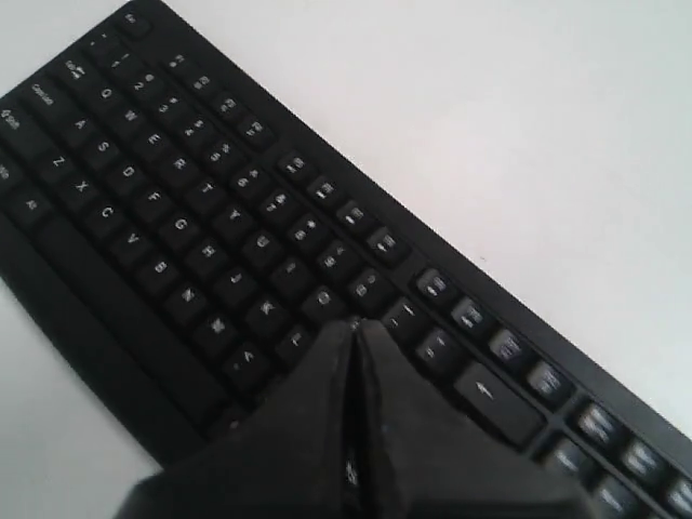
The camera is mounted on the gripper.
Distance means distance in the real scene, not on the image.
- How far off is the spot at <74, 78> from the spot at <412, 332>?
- 204 millimeters
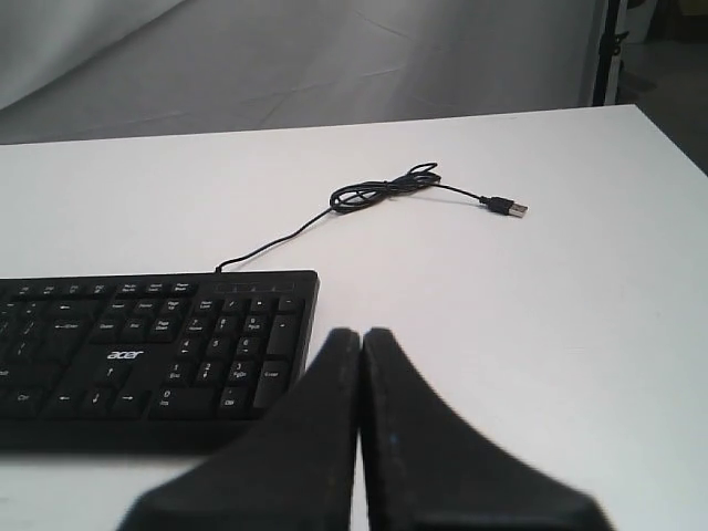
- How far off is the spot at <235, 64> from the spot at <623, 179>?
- 828 millimeters
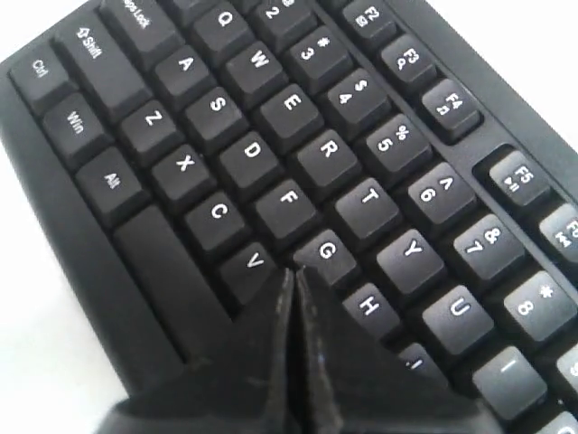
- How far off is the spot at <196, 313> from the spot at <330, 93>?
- 77 millimeters
